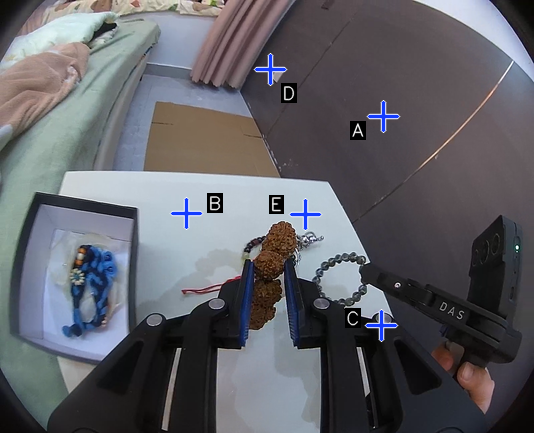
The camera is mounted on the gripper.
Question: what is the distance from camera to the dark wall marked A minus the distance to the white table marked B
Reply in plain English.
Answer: 39.0cm more distance.

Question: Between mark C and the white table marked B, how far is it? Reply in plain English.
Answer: Best guess: 21.3cm.

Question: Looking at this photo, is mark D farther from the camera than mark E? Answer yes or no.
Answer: yes

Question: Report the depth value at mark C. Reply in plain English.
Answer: Close to 6.1cm.

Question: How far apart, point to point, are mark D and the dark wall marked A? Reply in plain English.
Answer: 94.2cm or so.

